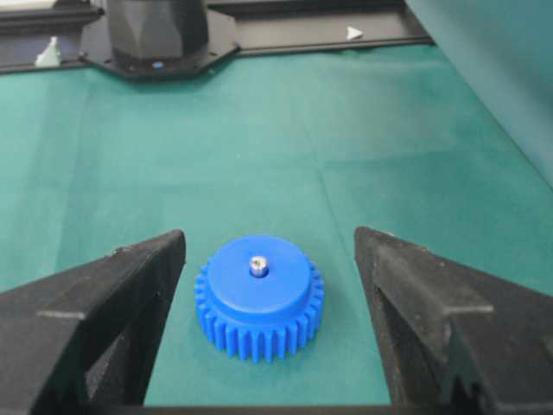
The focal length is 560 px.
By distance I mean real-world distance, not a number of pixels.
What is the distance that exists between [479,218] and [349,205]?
11.6 centimetres

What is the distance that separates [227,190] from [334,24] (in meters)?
0.413

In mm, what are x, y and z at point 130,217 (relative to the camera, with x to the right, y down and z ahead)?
(-124, 2, 492)

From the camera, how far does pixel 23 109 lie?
0.627 meters

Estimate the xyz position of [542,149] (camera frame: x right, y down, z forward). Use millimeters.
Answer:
(267, -66, 556)

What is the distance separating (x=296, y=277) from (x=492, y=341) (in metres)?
0.307

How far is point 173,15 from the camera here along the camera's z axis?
26.44 inches

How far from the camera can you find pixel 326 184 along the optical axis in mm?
531

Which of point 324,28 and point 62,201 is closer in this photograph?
point 62,201

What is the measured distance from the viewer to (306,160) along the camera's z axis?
0.560 metres

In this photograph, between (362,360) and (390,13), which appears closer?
(362,360)

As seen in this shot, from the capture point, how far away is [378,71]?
0.710 meters

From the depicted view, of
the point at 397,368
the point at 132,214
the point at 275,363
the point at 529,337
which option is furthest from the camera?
the point at 132,214

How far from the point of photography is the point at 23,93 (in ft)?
2.138

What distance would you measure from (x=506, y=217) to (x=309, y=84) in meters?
0.290

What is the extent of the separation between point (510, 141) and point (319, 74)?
0.787 ft

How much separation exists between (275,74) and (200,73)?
0.303 ft

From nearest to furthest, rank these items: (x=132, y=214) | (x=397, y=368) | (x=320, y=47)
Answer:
(x=397, y=368), (x=132, y=214), (x=320, y=47)

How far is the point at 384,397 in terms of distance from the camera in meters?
0.366

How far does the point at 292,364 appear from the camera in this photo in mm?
384

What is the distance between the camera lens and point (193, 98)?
64.8 cm

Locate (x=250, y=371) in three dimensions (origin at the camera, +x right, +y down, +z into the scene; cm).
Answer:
(-1.5, 10.5, 38.0)

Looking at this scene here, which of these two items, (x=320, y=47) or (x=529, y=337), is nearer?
(x=529, y=337)
